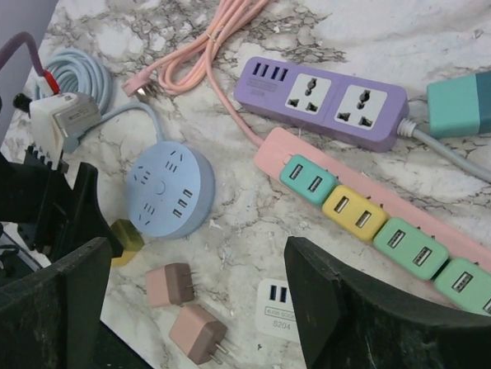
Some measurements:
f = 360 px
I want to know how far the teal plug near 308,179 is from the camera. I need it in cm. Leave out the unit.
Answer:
26.6
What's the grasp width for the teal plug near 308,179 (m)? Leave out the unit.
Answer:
0.025
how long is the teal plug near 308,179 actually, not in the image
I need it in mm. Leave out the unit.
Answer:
40
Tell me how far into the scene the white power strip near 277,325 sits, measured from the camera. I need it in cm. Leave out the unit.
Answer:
30.3
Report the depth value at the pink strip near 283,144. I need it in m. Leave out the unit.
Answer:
0.331
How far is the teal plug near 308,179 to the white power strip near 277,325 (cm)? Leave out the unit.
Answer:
12.9
